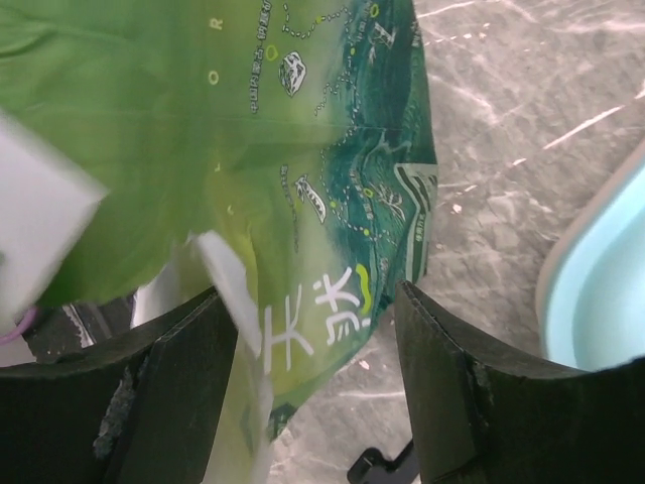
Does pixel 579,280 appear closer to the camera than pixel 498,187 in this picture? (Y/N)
Y

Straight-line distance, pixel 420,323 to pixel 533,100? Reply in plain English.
About 25.6 centimeters apart.

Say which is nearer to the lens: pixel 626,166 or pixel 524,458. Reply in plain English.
That's pixel 524,458.

